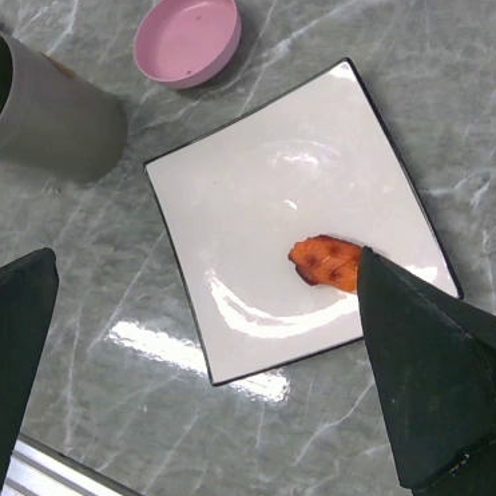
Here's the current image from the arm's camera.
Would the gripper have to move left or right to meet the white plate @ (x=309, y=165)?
right
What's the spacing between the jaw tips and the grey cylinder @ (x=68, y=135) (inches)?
14.2 in
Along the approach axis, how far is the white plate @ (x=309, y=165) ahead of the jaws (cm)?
22.8 cm
